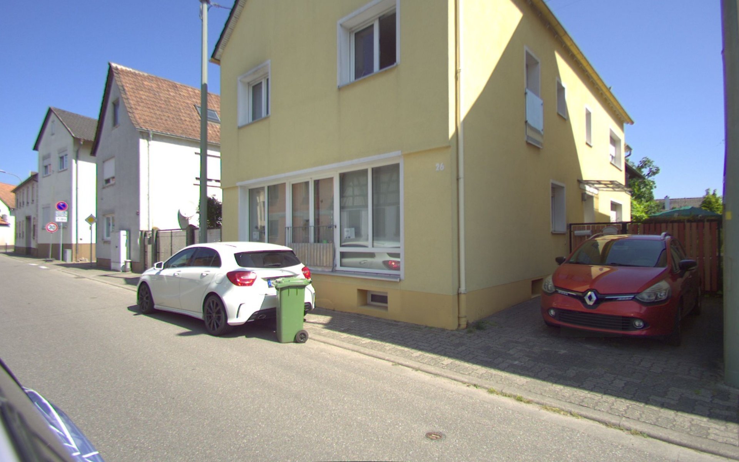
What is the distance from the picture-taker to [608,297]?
5171 millimetres

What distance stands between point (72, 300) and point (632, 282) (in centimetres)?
1139

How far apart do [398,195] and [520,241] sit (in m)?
2.84

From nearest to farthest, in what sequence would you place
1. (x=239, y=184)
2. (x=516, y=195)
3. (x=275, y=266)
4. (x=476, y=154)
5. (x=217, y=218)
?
1. (x=275, y=266)
2. (x=476, y=154)
3. (x=516, y=195)
4. (x=239, y=184)
5. (x=217, y=218)

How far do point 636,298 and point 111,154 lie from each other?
71.0ft

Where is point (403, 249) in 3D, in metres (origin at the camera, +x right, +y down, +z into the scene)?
(0.72, 0.34, 6.97)

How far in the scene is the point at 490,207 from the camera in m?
6.93

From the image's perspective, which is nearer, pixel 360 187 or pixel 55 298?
pixel 360 187

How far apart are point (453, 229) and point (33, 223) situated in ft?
123

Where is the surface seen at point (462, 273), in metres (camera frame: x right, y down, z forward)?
(1.57, 0.68, 6.09)

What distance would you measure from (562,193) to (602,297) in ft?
20.2

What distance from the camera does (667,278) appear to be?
494 cm

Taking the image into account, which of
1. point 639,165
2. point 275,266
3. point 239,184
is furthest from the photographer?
point 639,165

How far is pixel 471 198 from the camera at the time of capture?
20.9 feet

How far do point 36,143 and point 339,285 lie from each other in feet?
107

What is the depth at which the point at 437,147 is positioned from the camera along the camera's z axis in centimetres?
620

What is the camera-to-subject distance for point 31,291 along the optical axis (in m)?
10.8

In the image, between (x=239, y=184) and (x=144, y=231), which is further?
(x=144, y=231)

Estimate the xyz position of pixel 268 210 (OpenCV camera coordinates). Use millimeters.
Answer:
(-2465, -490, 9946)

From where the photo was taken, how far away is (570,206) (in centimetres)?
1073

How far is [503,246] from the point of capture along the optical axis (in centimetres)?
732

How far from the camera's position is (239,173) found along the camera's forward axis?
405 inches

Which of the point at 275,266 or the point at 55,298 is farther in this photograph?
the point at 55,298
